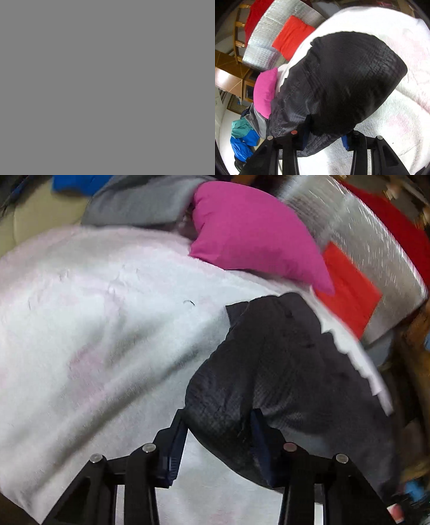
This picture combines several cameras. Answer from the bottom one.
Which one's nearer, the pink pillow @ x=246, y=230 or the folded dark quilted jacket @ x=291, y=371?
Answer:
folded dark quilted jacket
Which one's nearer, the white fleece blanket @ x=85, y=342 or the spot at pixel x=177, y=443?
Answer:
spot at pixel x=177, y=443
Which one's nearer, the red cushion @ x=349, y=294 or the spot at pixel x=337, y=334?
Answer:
spot at pixel x=337, y=334
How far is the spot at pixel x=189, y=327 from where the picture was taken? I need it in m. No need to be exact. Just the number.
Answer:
0.21
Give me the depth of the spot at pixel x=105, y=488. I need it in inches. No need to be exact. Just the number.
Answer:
2
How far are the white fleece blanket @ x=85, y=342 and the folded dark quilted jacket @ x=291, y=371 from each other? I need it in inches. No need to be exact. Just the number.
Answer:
8
